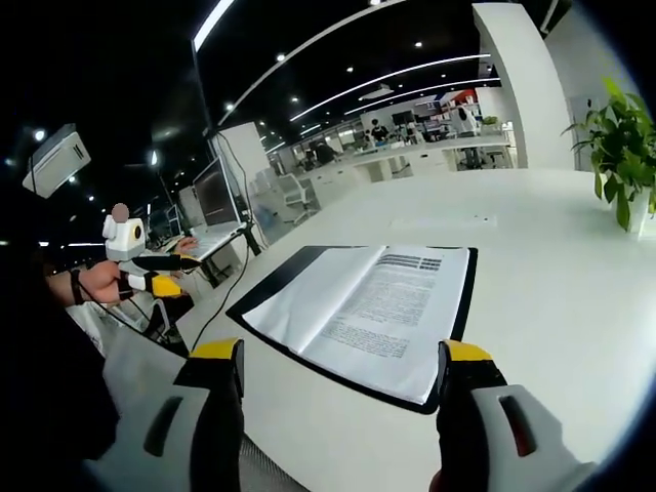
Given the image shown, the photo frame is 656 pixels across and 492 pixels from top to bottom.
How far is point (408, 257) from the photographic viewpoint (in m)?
0.405

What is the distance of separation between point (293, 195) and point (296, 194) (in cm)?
7.2

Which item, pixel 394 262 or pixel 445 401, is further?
pixel 394 262

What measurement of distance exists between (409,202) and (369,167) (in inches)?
98.44

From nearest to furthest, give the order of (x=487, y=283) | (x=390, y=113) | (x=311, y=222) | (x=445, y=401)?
(x=445, y=401) < (x=487, y=283) < (x=311, y=222) < (x=390, y=113)

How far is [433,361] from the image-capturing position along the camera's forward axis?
0.202 meters

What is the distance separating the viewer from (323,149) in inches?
181.57

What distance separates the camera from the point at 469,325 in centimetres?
23.2

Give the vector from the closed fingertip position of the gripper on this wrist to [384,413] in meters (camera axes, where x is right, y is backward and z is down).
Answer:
(0.047, -0.052, 0.110)

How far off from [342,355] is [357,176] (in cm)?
273.7

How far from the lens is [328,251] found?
1.899 ft

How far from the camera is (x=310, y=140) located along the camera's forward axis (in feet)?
16.160

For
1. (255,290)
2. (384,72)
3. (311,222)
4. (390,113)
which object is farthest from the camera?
(390,113)

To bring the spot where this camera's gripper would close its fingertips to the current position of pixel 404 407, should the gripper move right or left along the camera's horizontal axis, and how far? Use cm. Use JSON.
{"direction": "right", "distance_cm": 6.8}

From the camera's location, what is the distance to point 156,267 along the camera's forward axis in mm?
284

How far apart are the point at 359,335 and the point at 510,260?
0.294m

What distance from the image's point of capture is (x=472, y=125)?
10.339 ft

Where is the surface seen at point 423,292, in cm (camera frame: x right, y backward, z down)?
(13.5, -31.1, 6.4)

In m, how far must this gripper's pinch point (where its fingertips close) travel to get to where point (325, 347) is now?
0.171

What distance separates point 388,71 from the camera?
3525 mm

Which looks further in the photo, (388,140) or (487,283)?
(388,140)

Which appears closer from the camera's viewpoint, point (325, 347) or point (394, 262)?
point (325, 347)

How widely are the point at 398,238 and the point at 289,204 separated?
324.9 cm

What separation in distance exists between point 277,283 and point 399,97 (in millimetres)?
6004

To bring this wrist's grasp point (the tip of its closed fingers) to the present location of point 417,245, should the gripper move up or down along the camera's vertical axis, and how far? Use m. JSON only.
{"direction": "up", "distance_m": 0.074}

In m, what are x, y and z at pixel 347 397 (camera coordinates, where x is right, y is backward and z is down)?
(0.014, -0.210, 0.170)

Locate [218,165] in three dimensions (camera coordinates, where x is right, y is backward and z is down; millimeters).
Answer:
(-381, -592, -278)
